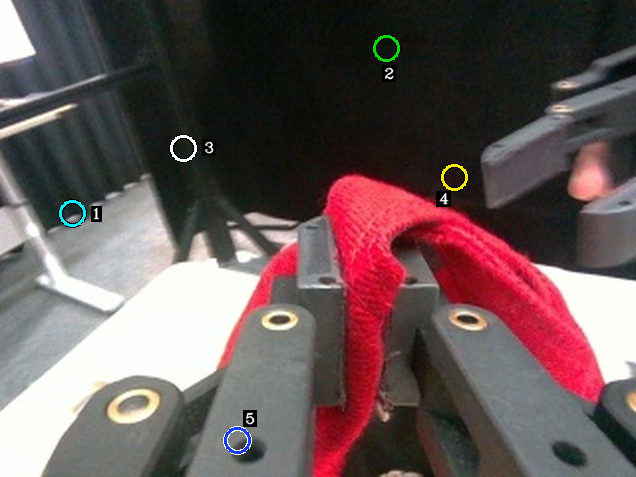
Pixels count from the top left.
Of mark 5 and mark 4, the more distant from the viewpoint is mark 4.
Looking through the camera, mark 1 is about 2.28 metres away.
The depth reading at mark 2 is 1.12 metres.
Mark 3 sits 1.50 metres from the camera.
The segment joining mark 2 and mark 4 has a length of 0.40 metres.
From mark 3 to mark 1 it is 1.17 metres.
